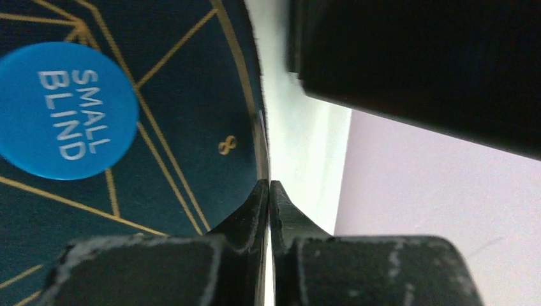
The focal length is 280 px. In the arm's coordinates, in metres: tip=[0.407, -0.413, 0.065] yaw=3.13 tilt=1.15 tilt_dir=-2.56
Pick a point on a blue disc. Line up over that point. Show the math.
Blue disc: at (70, 108)
Spot straight below the gripper: (197, 169)
Gap right in the picture: about -0.065 m
Gap up in the picture: about 0.049 m
Picture right, in the arm's axes = (cos(yaw), sin(yaw)) = (cos(3.13), sin(3.13)) = (-1.000, 0.012)
Picture up, in the arm's axes = (-sin(yaw), cos(yaw)) = (-0.012, -1.000)
Move = gap right * picture right + gap up * picture up = -0.065 * (-1.000, 0.012) + 0.049 * (-0.012, -1.000) = (0.064, -0.050) m
Goal = tip + move = (0.407, -0.413) + (0.064, -0.050) = (0.471, -0.463) m
Distance to move = sqrt(0.064^2 + (-0.050)^2) = 0.081 m
Lined up already (within 0.02 m)? 0.081 >= 0.02, so no
